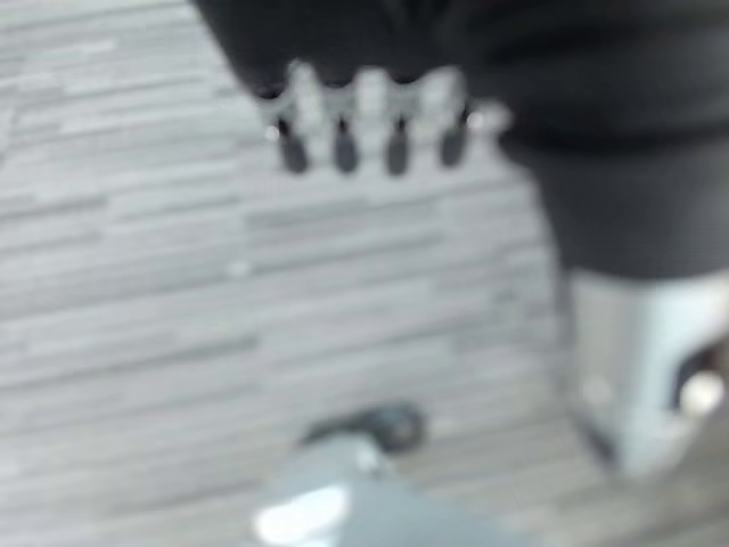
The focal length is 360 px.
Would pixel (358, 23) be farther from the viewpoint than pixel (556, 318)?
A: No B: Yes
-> A
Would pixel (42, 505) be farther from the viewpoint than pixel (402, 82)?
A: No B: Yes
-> B
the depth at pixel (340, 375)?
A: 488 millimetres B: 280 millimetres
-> A
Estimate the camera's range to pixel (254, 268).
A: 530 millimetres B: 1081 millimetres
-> A
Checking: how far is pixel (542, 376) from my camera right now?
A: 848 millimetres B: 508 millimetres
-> B
